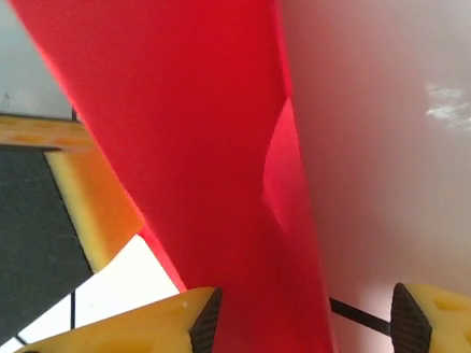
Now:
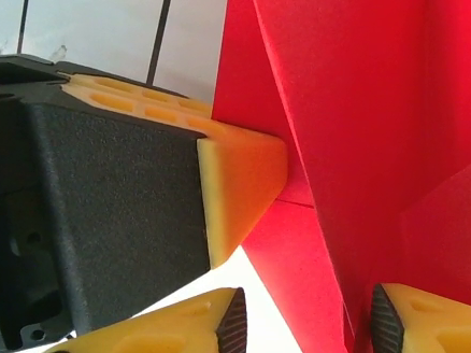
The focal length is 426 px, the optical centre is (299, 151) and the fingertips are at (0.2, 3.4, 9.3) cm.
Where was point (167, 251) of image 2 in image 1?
[43, 261]
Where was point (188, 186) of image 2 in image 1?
[49, 198]
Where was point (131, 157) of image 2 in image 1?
out of view
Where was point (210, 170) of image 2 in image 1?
[67, 180]
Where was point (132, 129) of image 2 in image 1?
out of view
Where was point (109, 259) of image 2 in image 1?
out of view
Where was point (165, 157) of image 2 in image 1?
[16, 174]
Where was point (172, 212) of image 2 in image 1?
[39, 224]
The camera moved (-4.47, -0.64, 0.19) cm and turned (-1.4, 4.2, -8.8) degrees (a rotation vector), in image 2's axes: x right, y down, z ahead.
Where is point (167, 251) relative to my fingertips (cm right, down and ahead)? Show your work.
Match in image 1: (43, 261)
Lens distortion: small
With the camera's turn undone = (43, 261) rotated by (1.4, -4.2, 8.8) degrees = (-14, 211)
Shift in x = -14 - 167 = -181 px
Pixels from centre = -14 - 299 = -313 px
Depth = (focal length * move right - pixels from centre * move ahead) / shift = (426 * (-4.47) - (-313) * 0.19) / (-181) = (-1904.22 - (-59.47)) / (-181) = -1844.75 / (-181) = 10.2 cm
Right of the camera = (x - centre x) * depth / focal length = (167 - 299) * 10.2 / 426 = -3.2 cm
Down from the camera = (y - centre y) * depth / focal length = (251 - 151) * 10.2 / 426 = 2.4 cm
From the fingertips = (right, down, depth) - fingertips = (-3.2, 2.4, 10.2) - (0.2, 3.4, 9.3) = (-3.4, -1.0, 0.9) cm
Between the fingers? maybe
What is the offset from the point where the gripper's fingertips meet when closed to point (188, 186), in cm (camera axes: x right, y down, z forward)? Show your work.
Match in image 1: (49, 198)
Lens distortion: small
With the camera's turn undone = (49, 198) rotated by (1.4, -4.2, 8.8) degrees = (2, 146)
Shift in x = 2 - 188 = -186 px
Pixels from centre = 2 - 299 = -297 px
Depth = (focal length * move right - pixels from centre * move ahead) / shift = (426 * (-4.47) - (-297) * 0.19) / (-186) = (-1904.22 - (-56.43)) / (-186) = -1847.79 / (-186) = 9.9 cm
Right of the camera = (x - centre x) * depth / focal length = (188 - 299) * 9.9 / 426 = -2.6 cm
Down from the camera = (y - centre y) * depth / focal length = (186 - 151) * 9.9 / 426 = 0.8 cm
From the fingertips = (right, down, depth) - fingertips = (-2.6, 0.8, 9.9) - (0.2, 3.4, 9.3) = (-2.8, -2.6, 0.6) cm
Between the fingers? no
